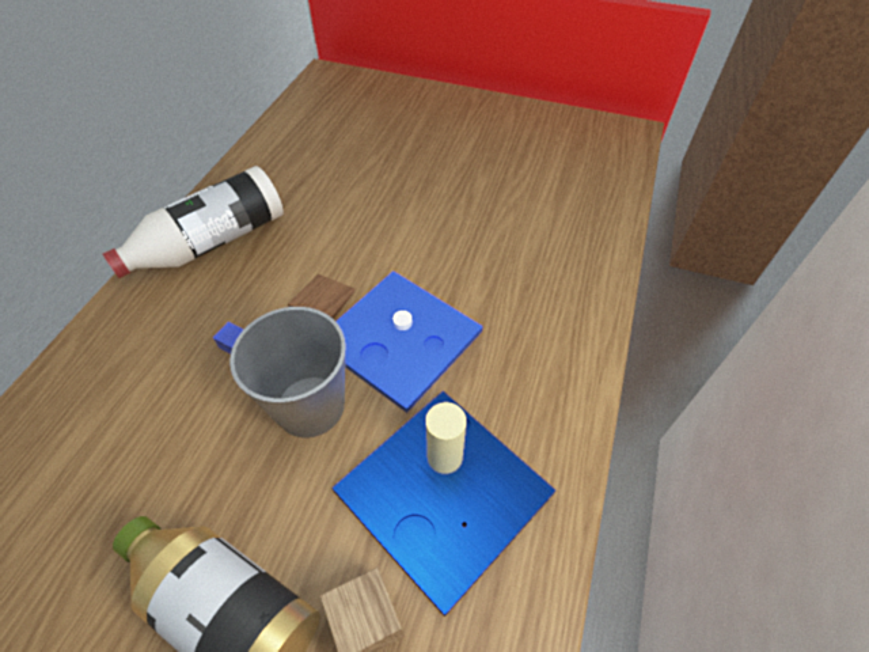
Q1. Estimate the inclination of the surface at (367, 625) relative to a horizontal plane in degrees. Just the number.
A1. 0

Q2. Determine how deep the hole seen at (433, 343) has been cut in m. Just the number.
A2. 0.004

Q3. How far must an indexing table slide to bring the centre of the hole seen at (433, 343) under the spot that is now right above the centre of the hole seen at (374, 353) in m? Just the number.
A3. 0.060

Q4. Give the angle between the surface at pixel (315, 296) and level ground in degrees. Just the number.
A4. 8

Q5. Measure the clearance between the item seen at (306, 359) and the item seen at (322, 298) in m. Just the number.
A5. 0.061

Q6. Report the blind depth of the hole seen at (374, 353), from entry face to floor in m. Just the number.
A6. 0.005

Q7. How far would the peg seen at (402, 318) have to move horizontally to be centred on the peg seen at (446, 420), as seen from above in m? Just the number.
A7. 0.149

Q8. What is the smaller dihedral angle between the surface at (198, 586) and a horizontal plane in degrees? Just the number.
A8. 6

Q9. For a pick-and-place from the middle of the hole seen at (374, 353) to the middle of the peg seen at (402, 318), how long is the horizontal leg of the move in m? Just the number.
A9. 0.046

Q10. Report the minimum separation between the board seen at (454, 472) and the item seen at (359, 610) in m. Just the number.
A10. 0.016

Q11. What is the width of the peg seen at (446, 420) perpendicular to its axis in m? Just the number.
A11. 0.030

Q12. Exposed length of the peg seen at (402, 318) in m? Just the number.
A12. 0.008

